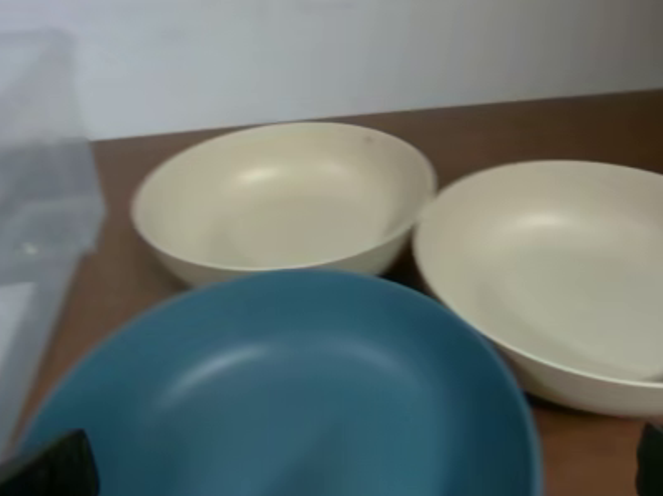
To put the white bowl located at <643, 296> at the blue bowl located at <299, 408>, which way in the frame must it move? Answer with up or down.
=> down
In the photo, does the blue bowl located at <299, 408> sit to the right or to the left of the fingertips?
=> left
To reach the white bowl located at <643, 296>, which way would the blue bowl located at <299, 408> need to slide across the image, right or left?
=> right
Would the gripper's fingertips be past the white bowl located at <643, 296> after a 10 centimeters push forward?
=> no
